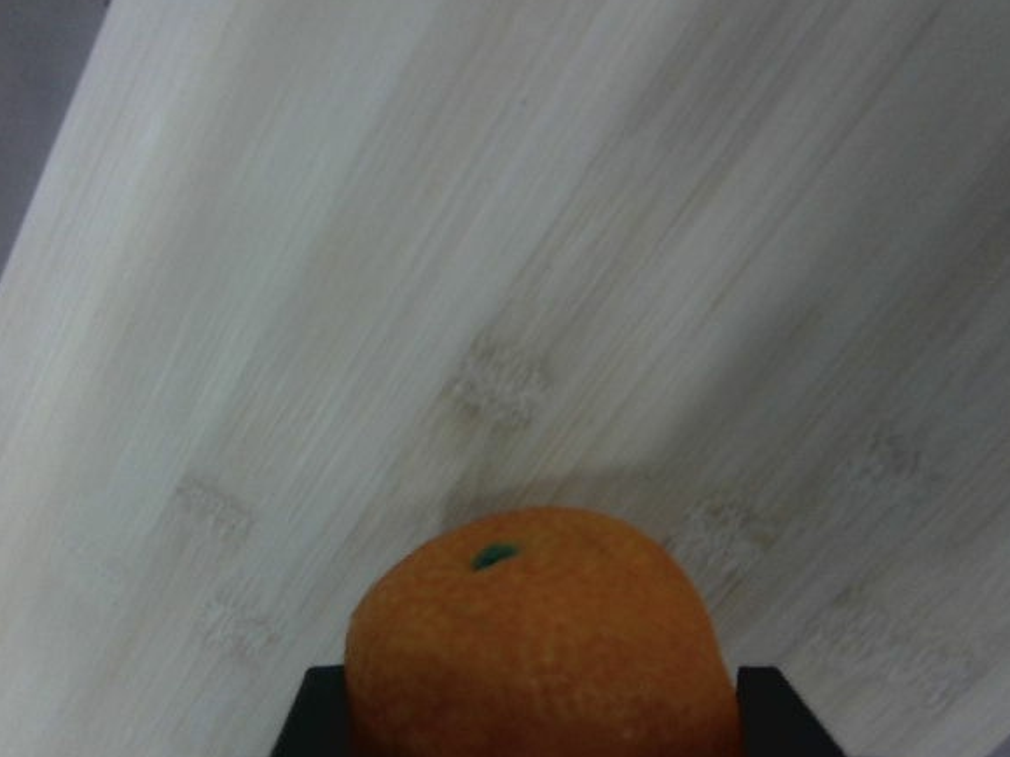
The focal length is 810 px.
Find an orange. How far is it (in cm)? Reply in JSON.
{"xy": [537, 680], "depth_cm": 12.2}
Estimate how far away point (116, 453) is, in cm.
17.5
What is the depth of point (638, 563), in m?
0.14
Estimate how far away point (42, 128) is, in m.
0.16
